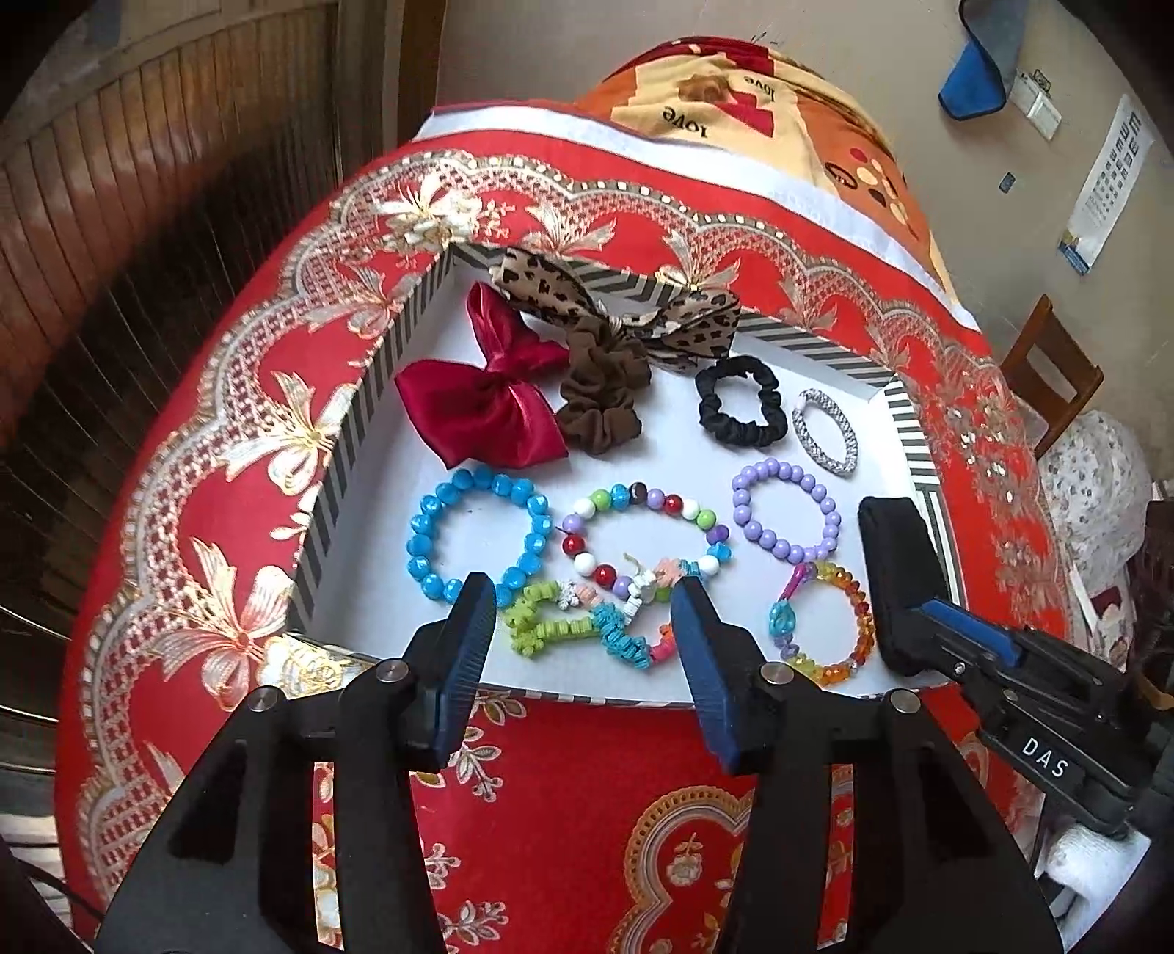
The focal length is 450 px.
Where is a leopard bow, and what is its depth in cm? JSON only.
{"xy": [695, 326], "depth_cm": 24.5}
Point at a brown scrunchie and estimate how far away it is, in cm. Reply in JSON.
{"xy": [596, 419], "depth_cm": 21.2}
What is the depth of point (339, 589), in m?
0.155
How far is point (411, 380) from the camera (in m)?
0.169
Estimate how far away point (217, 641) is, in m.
0.139
